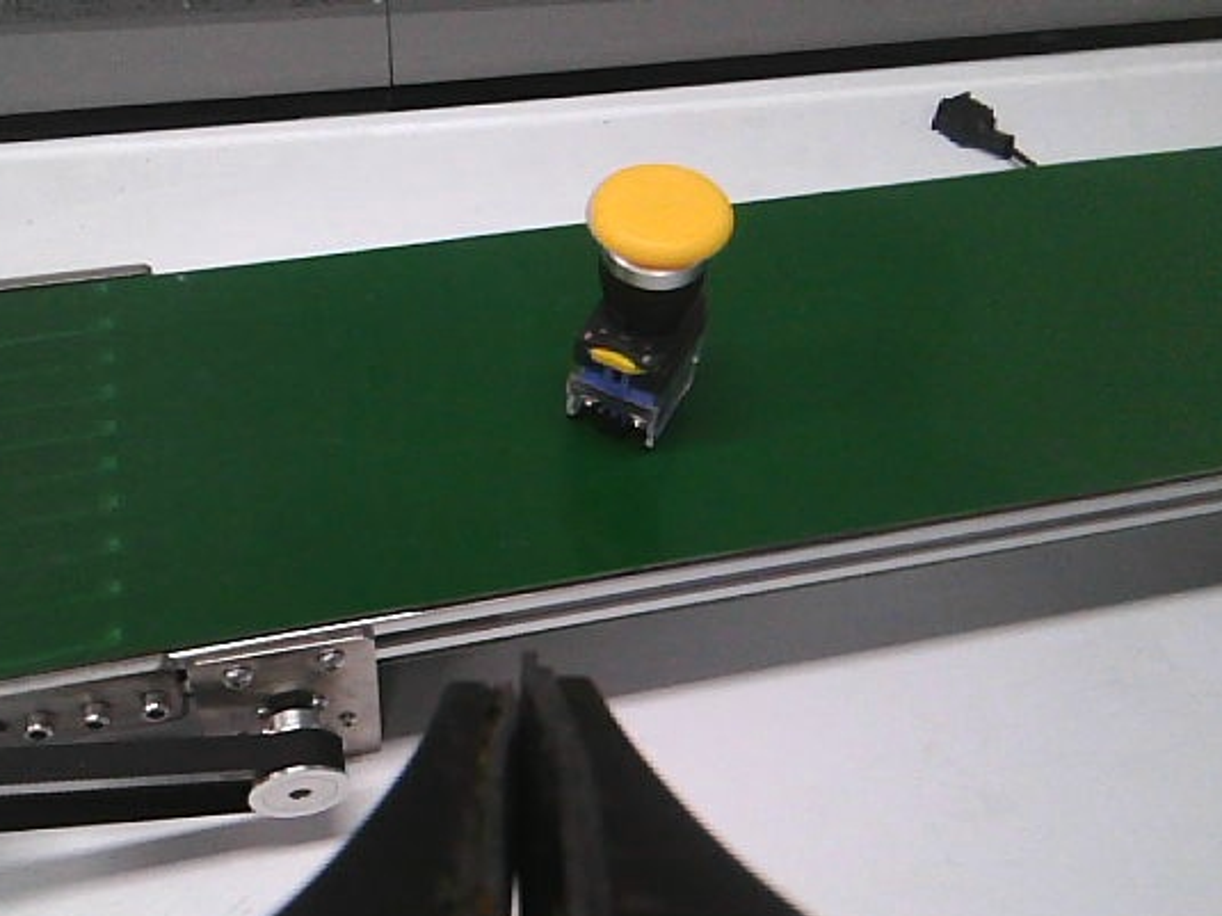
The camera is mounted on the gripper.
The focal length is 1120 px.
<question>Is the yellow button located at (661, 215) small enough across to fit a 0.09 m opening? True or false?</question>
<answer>true</answer>
